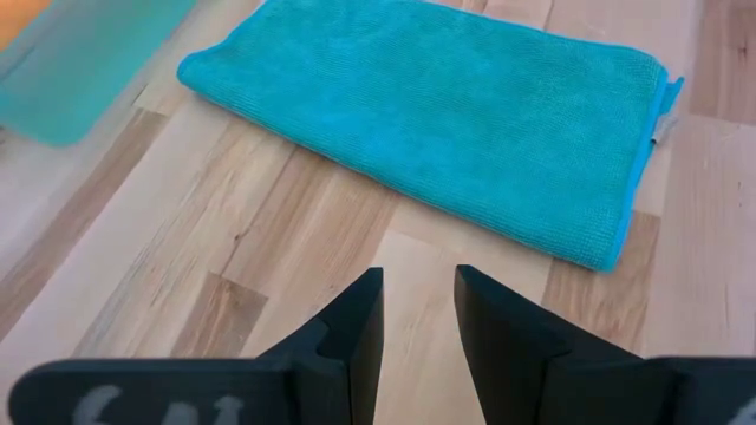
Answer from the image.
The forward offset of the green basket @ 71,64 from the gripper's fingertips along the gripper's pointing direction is 196 mm.
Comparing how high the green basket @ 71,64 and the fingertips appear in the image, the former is higher.
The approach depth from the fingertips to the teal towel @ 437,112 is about 147 mm.
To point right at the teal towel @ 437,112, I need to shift 24 mm right and 35 mm up.
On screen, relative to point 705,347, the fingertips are higher.
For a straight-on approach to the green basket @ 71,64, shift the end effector 234 mm left and 66 mm up.
